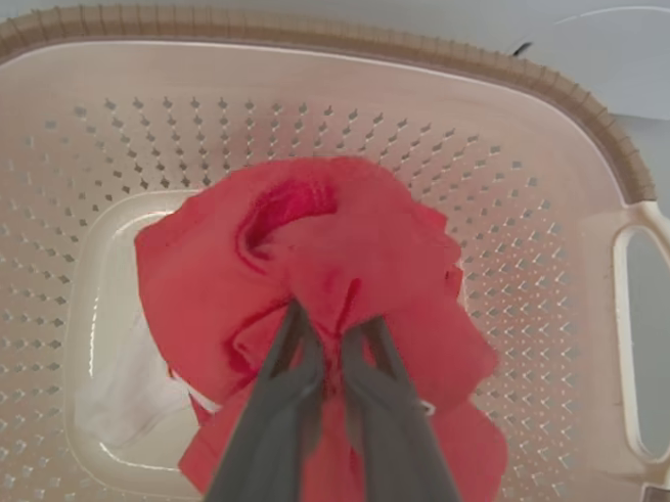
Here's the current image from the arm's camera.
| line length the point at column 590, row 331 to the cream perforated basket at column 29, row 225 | 11.0 inches |
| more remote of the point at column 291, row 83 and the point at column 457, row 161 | The point at column 457, row 161 |
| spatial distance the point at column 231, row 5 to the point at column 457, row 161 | 5.6 inches |
